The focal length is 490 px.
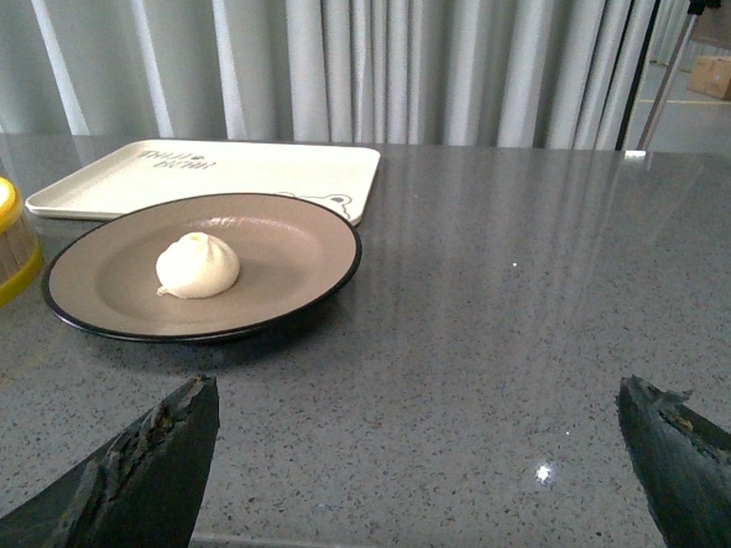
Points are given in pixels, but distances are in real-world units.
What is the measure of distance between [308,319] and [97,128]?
67.6 cm

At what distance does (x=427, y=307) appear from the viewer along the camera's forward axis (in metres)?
0.39

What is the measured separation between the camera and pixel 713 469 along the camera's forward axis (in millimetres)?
75

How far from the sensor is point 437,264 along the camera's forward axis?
0.45 metres

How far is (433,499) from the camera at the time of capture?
241mm

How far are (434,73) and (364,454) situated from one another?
2.136 ft

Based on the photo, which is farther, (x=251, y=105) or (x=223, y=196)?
(x=251, y=105)

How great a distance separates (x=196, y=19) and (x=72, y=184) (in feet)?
1.09

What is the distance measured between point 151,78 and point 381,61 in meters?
0.37

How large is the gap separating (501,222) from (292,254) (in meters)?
0.25

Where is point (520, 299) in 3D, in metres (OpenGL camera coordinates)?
(0.126, -0.021, -0.401)

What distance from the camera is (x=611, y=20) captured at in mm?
681

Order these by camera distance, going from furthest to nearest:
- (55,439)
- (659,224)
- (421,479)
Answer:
(659,224)
(55,439)
(421,479)

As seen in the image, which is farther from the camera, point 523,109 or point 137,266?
point 523,109

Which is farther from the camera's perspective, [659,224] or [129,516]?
[659,224]

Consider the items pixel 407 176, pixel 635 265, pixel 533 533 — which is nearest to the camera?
pixel 533 533

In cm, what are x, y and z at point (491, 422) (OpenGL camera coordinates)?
(7.4, -8.7, -28.5)

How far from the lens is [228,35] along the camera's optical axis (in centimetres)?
72.5

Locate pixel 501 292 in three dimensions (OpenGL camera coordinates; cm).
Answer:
(11.4, -1.6, -41.0)

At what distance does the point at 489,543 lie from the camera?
221 mm

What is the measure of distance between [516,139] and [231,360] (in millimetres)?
628

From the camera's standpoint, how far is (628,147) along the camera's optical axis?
0.80m

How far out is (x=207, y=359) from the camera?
1.100 feet
